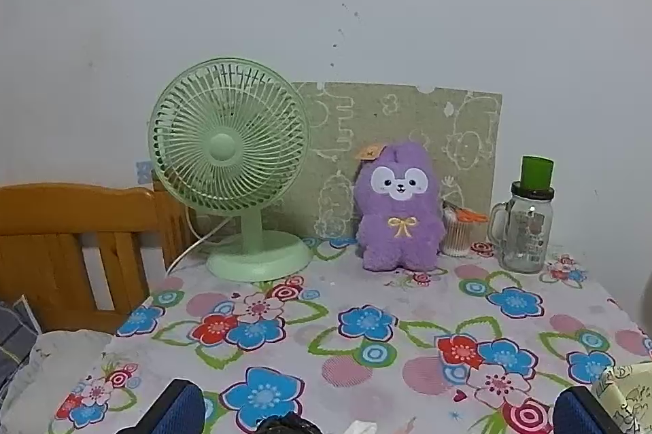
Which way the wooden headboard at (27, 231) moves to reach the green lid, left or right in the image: right.
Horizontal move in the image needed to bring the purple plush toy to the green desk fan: left.
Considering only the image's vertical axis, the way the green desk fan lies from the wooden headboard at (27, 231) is up.
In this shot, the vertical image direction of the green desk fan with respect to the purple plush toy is up.
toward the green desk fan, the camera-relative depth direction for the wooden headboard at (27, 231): closer
